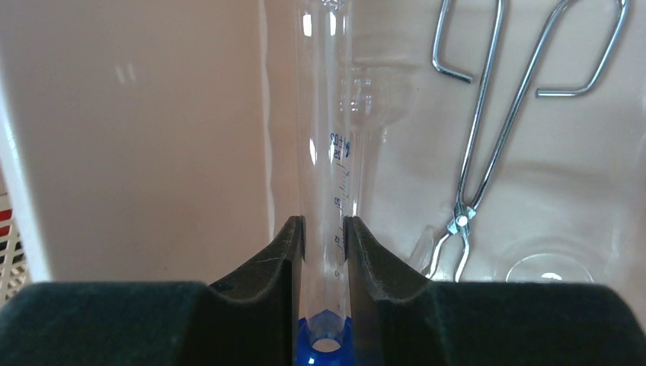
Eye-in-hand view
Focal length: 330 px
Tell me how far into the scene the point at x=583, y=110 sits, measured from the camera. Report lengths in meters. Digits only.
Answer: 0.151
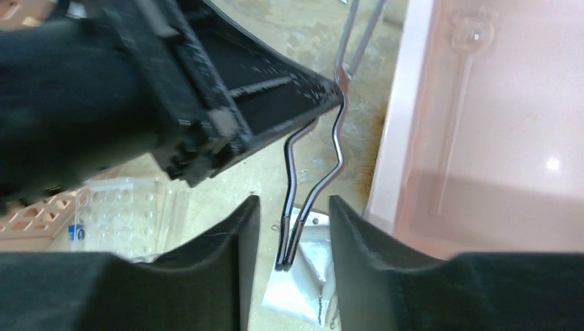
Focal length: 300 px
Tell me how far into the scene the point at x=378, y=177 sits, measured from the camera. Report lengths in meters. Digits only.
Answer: 0.132
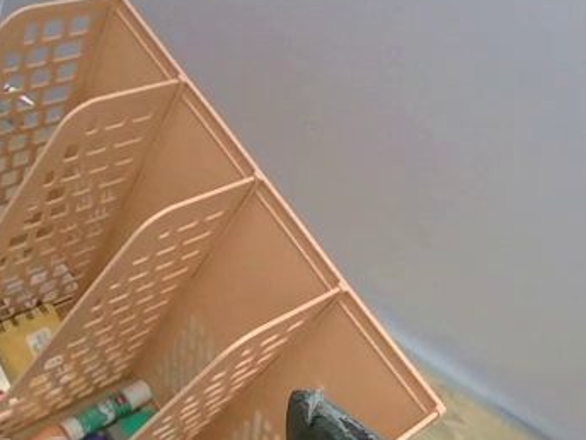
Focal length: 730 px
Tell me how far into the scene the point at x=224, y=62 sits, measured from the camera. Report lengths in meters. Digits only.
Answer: 0.653
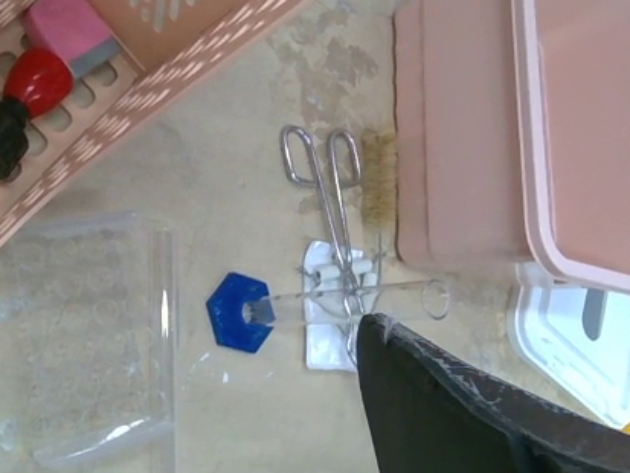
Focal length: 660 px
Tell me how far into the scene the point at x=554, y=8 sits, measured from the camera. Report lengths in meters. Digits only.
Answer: 0.657
